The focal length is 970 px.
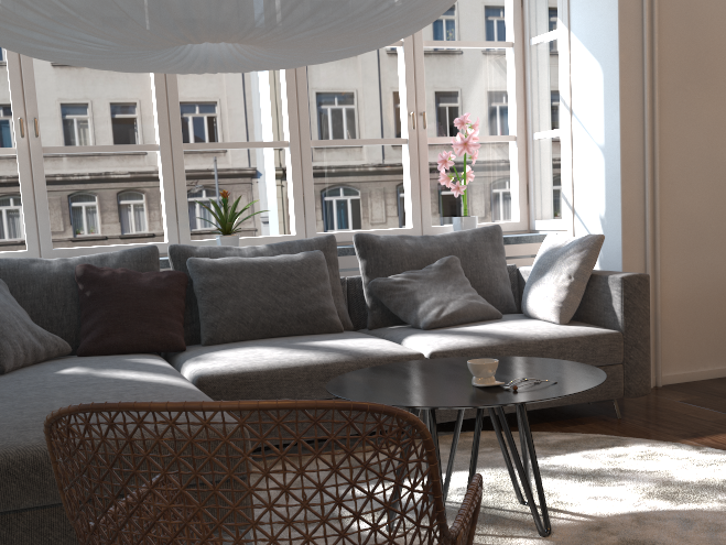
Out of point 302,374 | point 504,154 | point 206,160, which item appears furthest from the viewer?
point 206,160

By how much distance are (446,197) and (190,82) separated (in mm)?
16530

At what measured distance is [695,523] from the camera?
2846 millimetres

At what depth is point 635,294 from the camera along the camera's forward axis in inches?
170

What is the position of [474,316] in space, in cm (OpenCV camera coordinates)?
(52, 21, 456)

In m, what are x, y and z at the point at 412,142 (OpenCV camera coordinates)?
(0.28, -0.73, 5.57)

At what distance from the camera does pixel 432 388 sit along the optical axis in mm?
2805

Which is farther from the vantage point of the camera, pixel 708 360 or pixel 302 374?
pixel 708 360

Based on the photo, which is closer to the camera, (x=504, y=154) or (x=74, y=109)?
(x=504, y=154)

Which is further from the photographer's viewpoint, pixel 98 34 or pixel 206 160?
pixel 206 160

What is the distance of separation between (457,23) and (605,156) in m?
51.1

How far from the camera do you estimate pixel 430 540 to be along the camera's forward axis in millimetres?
1549

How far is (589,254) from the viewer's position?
14.6 feet

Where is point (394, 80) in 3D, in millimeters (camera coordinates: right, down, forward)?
(1783, -10499, 54819)

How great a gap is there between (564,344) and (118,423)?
2.96m

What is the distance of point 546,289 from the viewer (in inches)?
179

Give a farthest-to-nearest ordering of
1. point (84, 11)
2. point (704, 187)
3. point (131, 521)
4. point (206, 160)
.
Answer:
point (206, 160), point (704, 187), point (84, 11), point (131, 521)

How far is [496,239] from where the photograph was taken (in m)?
5.09

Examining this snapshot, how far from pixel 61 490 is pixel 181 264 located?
293 centimetres

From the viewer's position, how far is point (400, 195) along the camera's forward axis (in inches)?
2161

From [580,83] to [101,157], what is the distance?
55.8 metres

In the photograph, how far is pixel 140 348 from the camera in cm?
419

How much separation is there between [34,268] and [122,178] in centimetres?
5567
